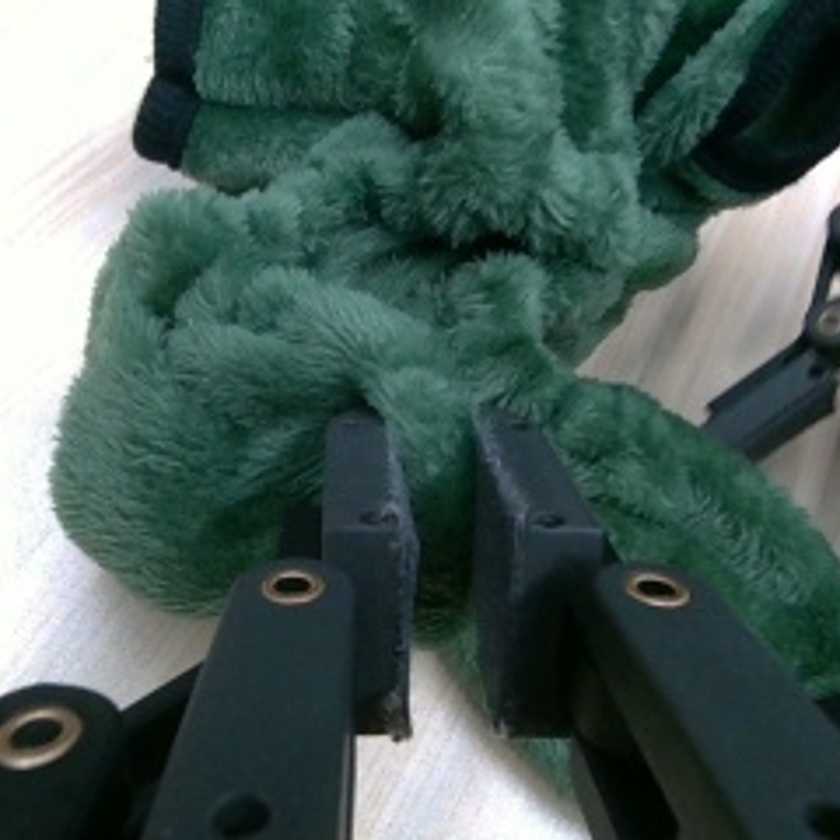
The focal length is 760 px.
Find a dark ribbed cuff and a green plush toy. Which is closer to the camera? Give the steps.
Dark ribbed cuff: at (173, 103), depth ~ 15.9 cm
Green plush toy: at (470, 159), depth ~ 12.9 cm
Depths: 12.9 < 15.9
Closer: green plush toy
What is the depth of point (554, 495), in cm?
8.3
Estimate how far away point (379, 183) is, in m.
0.14
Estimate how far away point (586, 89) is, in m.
0.14
